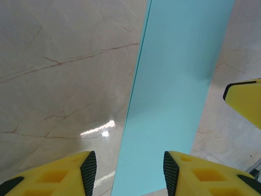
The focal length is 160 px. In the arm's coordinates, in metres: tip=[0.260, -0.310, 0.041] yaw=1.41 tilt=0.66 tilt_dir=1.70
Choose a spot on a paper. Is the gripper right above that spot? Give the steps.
Paper: at (175, 81)
Spot straight below the gripper: (109, 142)
Error right in the image ~ 0.063 m
Error up in the image ~ 0.036 m
Image right, in the arm's axes = (cos(yaw), sin(yaw)) = (cos(1.41), sin(1.41)) = (0.160, 0.987)
Image up, in the arm's axes = (-sin(yaw), cos(yaw)) = (-0.987, 0.160)
Move = error right * image right + error up * image up = 0.063 * (0.160, 0.987) + 0.036 * (-0.987, 0.160) = (-0.025, 0.068) m
New position = tip + move = (0.260, -0.310) + (-0.025, 0.068) = (0.235, -0.242) m
Distance to move = sqrt((-0.025)**2 + 0.068**2) = 0.072 m
Lined up (within 0.02 m)? 0.072 >= 0.02, so no
